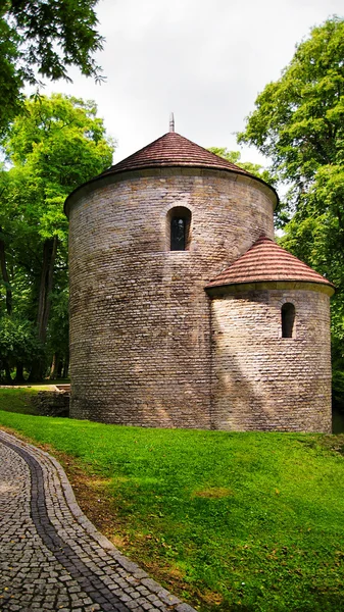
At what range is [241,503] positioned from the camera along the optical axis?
22.4 feet

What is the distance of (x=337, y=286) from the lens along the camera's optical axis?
20.4 m

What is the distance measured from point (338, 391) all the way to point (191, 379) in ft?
33.2

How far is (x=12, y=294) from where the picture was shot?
3566 cm

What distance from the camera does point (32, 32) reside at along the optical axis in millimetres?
7648

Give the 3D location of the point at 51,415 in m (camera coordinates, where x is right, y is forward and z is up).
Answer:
(-4.91, 19.30, -4.48)

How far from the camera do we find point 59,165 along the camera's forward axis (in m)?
27.5

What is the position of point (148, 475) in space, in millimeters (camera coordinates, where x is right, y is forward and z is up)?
(-389, 7844, -2818)

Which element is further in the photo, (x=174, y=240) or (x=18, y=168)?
(x=18, y=168)

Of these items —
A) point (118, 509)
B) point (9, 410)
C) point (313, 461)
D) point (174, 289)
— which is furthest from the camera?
point (9, 410)

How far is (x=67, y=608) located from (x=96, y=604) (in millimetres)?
231

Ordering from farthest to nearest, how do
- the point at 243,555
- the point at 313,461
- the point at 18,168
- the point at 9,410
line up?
the point at 18,168 > the point at 9,410 > the point at 313,461 > the point at 243,555

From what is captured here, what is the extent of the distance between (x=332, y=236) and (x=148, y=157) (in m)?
9.43

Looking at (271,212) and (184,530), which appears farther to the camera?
(271,212)

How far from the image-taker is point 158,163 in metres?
15.3

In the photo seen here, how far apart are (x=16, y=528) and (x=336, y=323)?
56.4ft

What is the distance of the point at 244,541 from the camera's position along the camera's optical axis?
5598mm

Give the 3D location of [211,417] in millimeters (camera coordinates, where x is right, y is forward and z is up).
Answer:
(1192, 14172, -3348)

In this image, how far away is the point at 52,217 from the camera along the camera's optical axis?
25922mm

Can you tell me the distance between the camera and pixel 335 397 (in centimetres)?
2139

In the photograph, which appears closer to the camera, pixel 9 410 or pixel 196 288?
pixel 196 288

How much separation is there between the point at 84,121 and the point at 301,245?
53.8ft

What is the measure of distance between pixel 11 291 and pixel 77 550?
29.4 m
